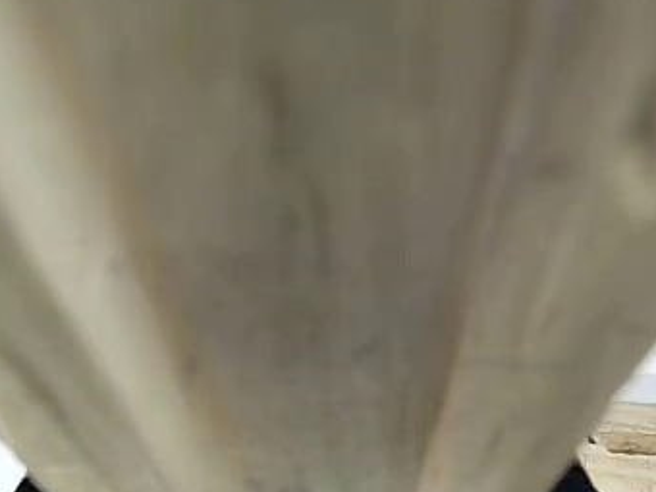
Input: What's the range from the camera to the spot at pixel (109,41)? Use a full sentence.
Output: From where the picture was taken, the spot at pixel (109,41) is about 3.8 centimeters away.
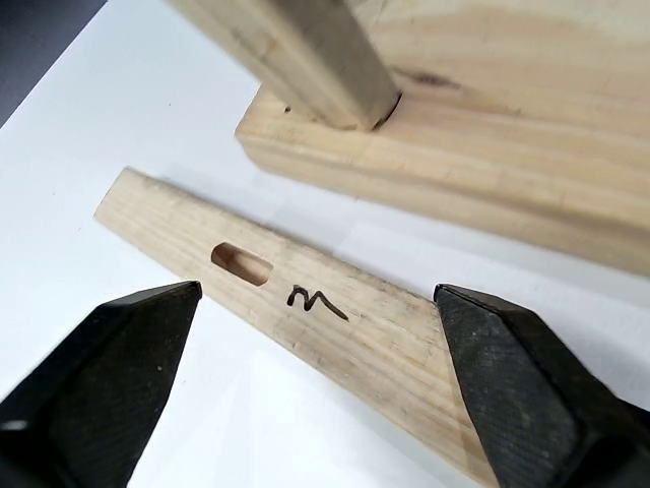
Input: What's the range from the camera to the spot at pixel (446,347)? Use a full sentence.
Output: From where the picture was taken, the spot at pixel (446,347) is about 9.3 centimeters away.
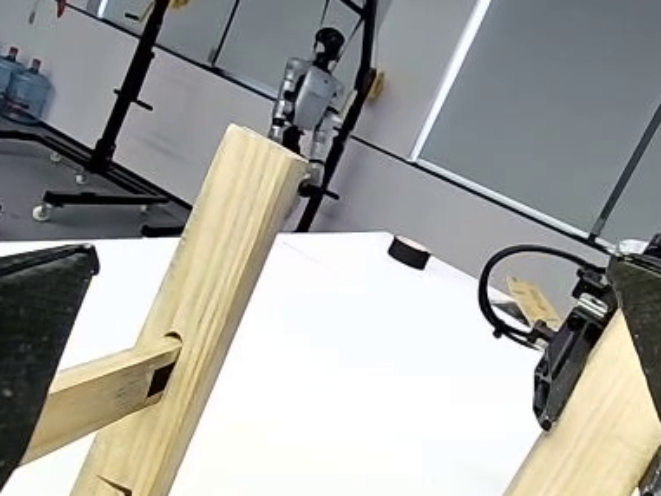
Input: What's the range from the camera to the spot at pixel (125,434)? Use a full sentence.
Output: From where the picture was taken, the spot at pixel (125,434) is about 19.3 centimeters away.
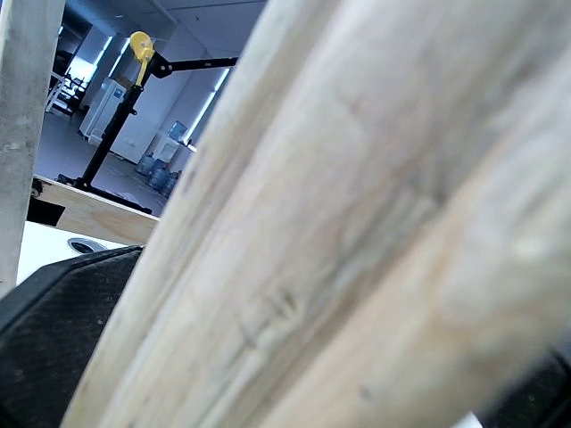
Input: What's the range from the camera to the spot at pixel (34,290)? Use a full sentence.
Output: From where the picture was taken, the spot at pixel (34,290) is about 5.3 centimeters away.
